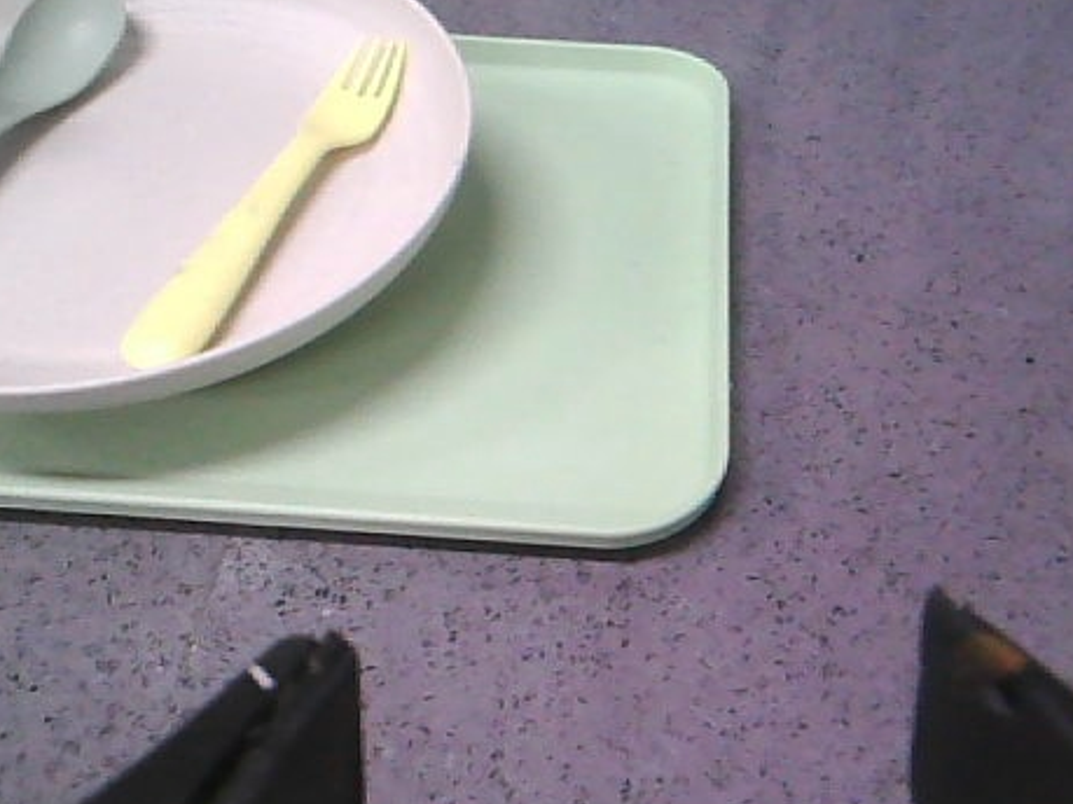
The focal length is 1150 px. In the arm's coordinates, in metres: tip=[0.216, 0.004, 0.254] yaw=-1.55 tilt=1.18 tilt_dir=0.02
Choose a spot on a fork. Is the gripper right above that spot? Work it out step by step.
Fork: at (181, 319)
Where the gripper would land: below the picture
Gap right in the picture ≈ -0.139 m
Gap up in the picture ≈ 0.220 m
Picture right, in the arm's axes = (cos(yaw), sin(yaw)) = (cos(-1.55), sin(-1.55)) = (0.021, -1.000)
Picture up, in the arm's axes = (-sin(yaw), cos(yaw)) = (1.000, 0.021)
Move = gap right × picture right + gap up × picture up = -0.139 × (0.021, -1.000) + 0.220 × (1.000, 0.021) = (0.217, 0.144) m
Goal = tip + move = (0.216, 0.004) + (0.217, 0.144) = (0.433, 0.148) m
Length of the move = √(0.217² + 0.144²) = 0.260 m
Lined up (within 0.02 m)? 0.260 ≥ 0.02, so no
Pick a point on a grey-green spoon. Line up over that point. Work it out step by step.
Grey-green spoon: at (66, 36)
Where the gripper would land: below the picture
Gap right in the picture ≈ -0.211 m
Gap up in the picture ≈ 0.357 m
Picture right, in the arm's axes = (cos(yaw), sin(yaw)) = (cos(-1.55), sin(-1.55)) = (0.021, -1.000)
Picture up, in the arm's axes = (-sin(yaw), cos(yaw)) = (1.000, 0.021)
Move = gap right × picture right + gap up × picture up = -0.211 × (0.021, -1.000) + 0.357 × (1.000, 0.021) = (0.353, 0.218) m
Goal = tip + move = (0.216, 0.004) + (0.353, 0.218) = (0.569, 0.222) m
Length of the move = √(0.353² + 0.218²) = 0.415 m
Lined up already (within 0.02 m)? 0.415 ≥ 0.02, so no
